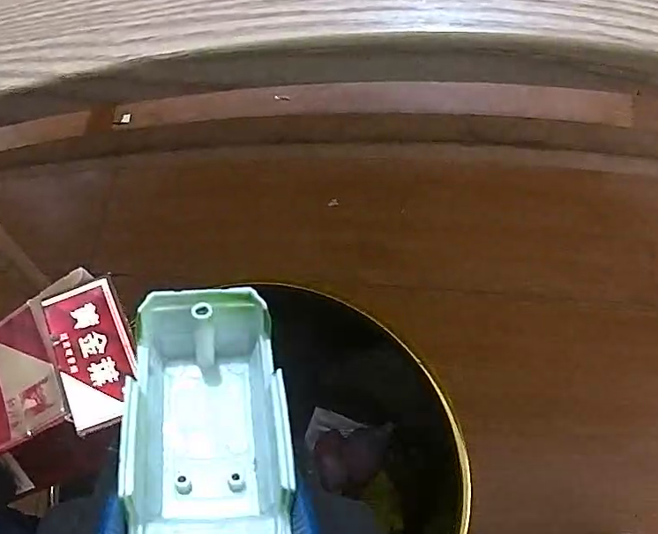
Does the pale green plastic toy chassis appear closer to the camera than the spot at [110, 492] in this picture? no
